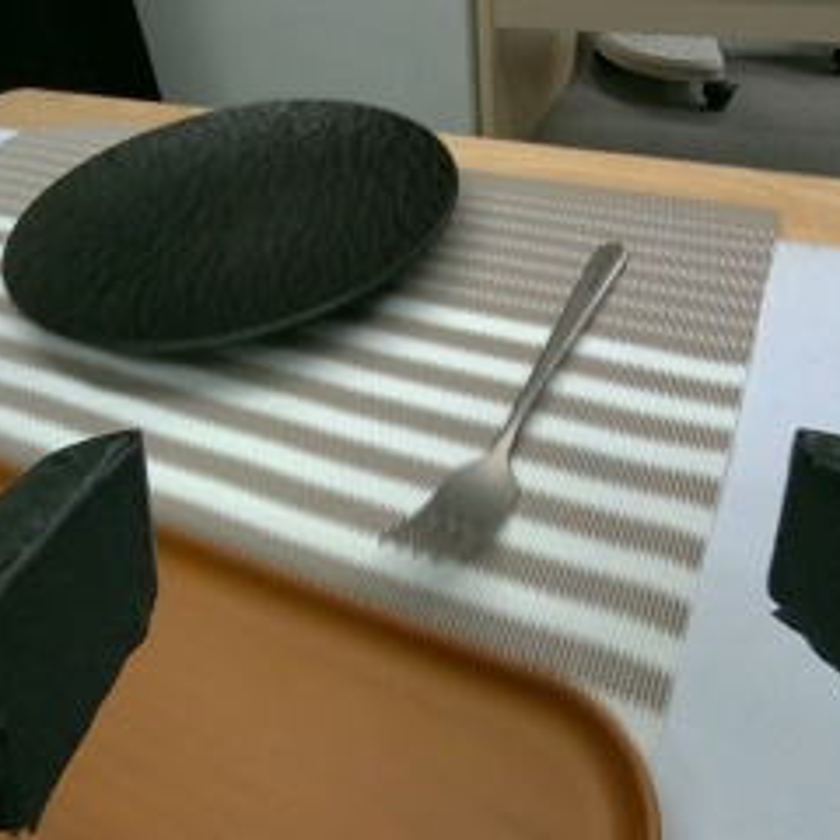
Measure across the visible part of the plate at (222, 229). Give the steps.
Physical size ~ 20.2 cm
Edge pixels: (8, 292), (451, 160)
Apparent size = sqrt((451 - 8)**2 + (292 - 160)**2) = 462 px
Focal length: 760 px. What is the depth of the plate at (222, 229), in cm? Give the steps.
Depth = focal length * physical size / apparent size = 760 * 20.2 / 462 = 33.2 cm
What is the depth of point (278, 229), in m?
0.355
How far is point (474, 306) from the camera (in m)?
0.312
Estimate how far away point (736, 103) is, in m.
1.677
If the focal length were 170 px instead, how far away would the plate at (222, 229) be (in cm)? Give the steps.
Depth = focal length * physical size / apparent size = 170 * 20.2 / 462 = 7.4 cm
